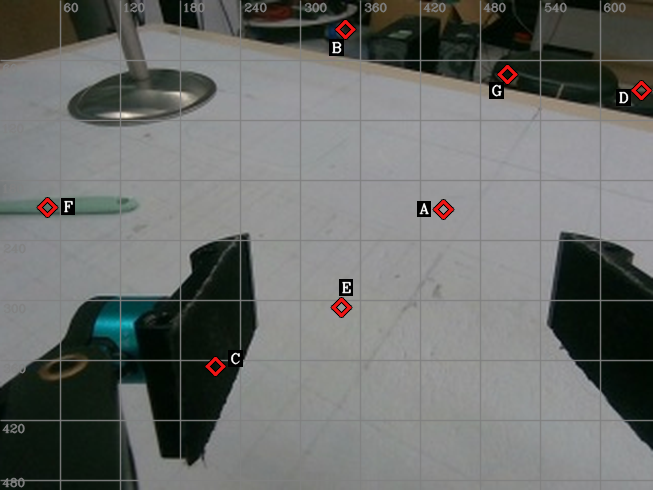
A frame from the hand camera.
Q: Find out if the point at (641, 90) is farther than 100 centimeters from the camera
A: yes
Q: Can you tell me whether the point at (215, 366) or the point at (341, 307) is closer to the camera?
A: point at (215, 366)
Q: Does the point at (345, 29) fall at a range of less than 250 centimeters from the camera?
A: no
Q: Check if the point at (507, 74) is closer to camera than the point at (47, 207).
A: no
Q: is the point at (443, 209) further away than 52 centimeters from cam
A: no
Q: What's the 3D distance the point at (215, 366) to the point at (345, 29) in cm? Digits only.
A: 338.3
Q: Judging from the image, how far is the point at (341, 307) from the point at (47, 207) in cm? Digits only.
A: 22.7
